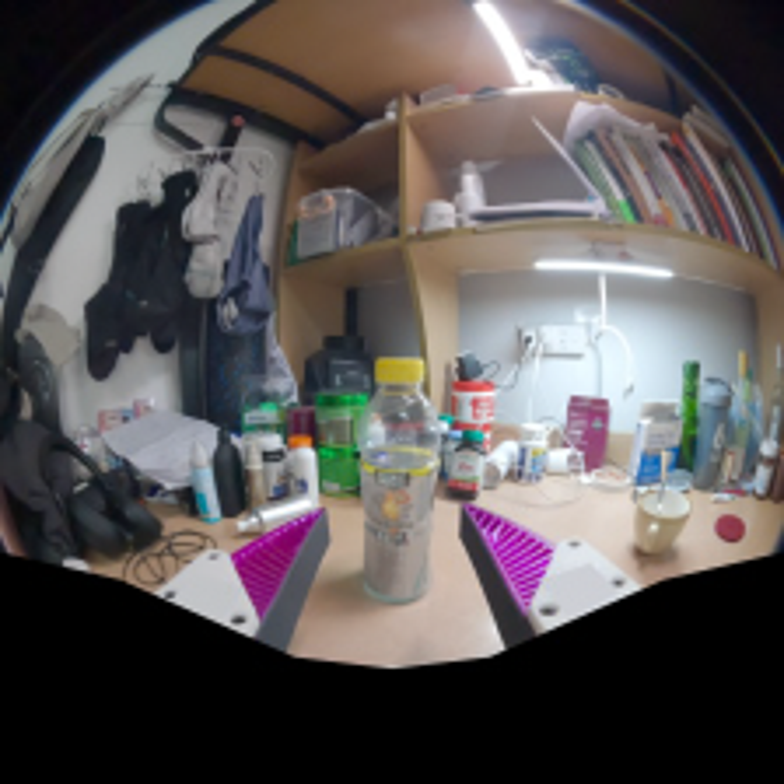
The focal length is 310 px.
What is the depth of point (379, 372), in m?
0.250
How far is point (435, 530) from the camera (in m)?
0.396
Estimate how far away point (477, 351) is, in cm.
86.8
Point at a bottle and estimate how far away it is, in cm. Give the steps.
Pixel: (400, 456)
Endpoints: (362, 479), (435, 479)
Span in pixels = 435 − 362 = 73 px
Physical span ≈ 5.9 cm
Distance = focal length × physical span / span in pixels = 310 × 5.9 / 73 = 25.1 cm
